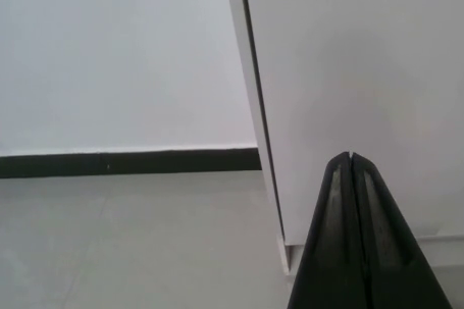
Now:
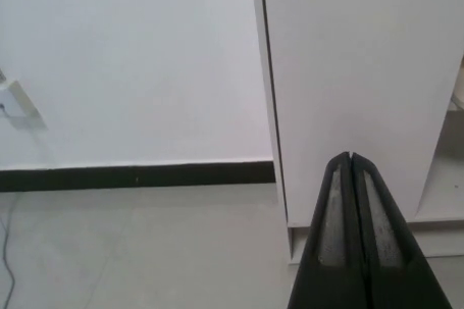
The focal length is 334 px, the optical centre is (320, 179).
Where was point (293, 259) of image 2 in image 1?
[290, 271]
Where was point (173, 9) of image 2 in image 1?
out of view
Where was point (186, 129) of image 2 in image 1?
[159, 112]
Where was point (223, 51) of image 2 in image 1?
[197, 17]
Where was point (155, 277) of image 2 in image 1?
[133, 288]
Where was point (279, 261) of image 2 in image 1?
[275, 269]
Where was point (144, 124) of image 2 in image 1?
[107, 107]
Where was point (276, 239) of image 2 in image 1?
[271, 241]
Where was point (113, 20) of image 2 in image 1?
out of view
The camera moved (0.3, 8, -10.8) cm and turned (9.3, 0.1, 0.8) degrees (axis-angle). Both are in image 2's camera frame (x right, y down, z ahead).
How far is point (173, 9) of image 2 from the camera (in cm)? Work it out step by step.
In image 1: out of view, so can't triangulate
Depth by eye: about 50.5 cm
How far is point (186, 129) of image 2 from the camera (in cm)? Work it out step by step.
In image 1: (159, 112)
Lens distortion: small
Without the rotation = (159, 112) rotated by (-9.3, -0.1, -0.8) degrees = (161, 169)
Parallax in y = 169 - 129 = 40 px
Pixels from centre = 169 - 179 = -10 px
Depth = (focal length * move down - pixels from centre * move ahead) / parallax = (334 * 8 - (-10) * (-10.8)) / 40 = (2672 - 108) / 40 = 2564 / 40 = 64.1 cm
